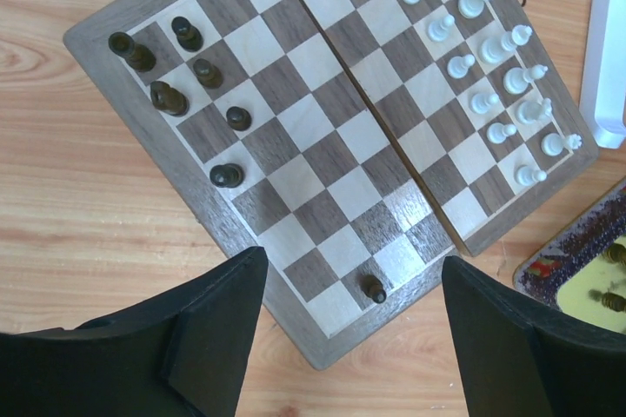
What lateral correction lines the TCP up with the board seen at 328,204 (cm)? Digits only. Use signs: + is left.
Answer: +2.0
Distance the end effector must still advance to draw even with the board seen at 328,204 (cm)? Digits only.
Answer: 9.8
What's the distance from my viewpoint to the dark pawn seen at 131,51 (cm)? Digits only.
Answer: 21.4
